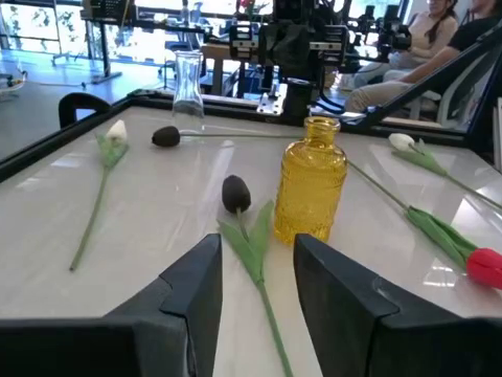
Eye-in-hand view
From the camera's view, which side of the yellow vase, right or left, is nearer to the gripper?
left
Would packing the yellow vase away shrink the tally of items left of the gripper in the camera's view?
no
